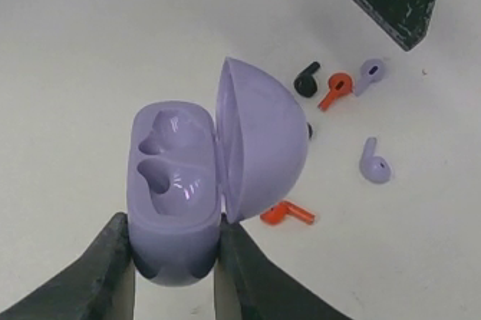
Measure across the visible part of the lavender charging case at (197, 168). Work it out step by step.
True span ~ 4.7 cm
Opposite edges: (129, 237), (280, 84)
Apparent span = sqrt((280 - 129)**2 + (237 - 84)**2) = 215 px
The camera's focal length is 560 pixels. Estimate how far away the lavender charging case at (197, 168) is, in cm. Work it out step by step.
Depth = focal length * true span / apparent span = 560 * 4.7 / 215 = 12.2 cm
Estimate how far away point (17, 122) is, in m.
0.388
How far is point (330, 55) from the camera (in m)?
0.402
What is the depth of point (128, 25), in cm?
43.4
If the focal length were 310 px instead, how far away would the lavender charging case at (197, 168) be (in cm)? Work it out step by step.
Depth = focal length * true span / apparent span = 310 * 4.7 / 215 = 6.8 cm
